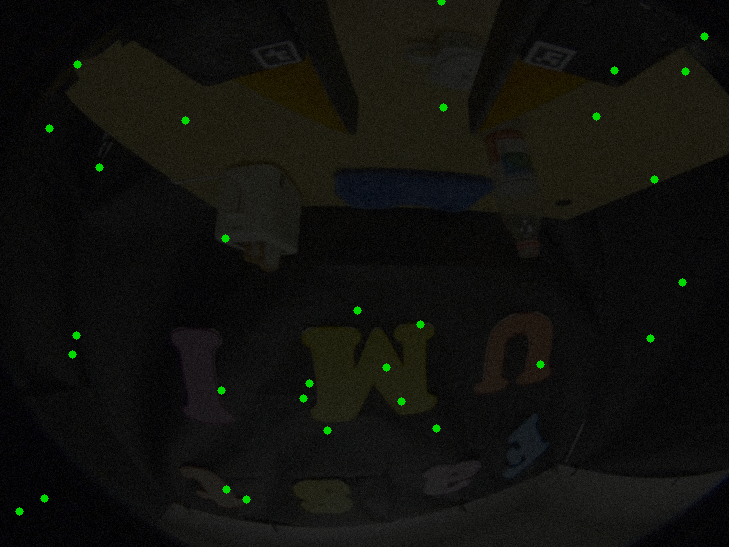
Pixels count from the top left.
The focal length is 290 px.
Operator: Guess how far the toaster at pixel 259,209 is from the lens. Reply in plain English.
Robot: The depth of the toaster at pixel 259,209 is 495 mm.
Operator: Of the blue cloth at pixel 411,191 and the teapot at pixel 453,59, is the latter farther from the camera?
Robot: no
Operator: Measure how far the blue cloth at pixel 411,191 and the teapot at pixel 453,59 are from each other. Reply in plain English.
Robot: Straight-line distance, the blue cloth at pixel 411,191 to the teapot at pixel 453,59: 455 mm.
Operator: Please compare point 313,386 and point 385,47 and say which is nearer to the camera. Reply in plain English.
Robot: Point 313,386 and point 385,47 differ in depth, and the closer of them is point 385,47.
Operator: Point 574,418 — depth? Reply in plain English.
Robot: Along the camera's viewing axis, point 574,418 is 821 mm out.
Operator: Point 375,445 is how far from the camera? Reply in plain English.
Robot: The scene depth at point 375,445 is 765 mm.
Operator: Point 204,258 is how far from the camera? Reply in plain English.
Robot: In this image, the depth of point 204,258 is roughly 698 mm.
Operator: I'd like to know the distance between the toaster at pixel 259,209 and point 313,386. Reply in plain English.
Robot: The distance from the toaster at pixel 259,209 to point 313,386 is 544 mm.
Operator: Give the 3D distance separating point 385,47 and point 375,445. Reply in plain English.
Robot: Point 375,445 lies at a distance from point 385,47 of about 1062 mm.
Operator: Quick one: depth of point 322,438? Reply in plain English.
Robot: The distance between the lens and point 322,438 is 732 mm.
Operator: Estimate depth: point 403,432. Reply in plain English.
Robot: From the lens, point 403,432 is about 772 mm away.
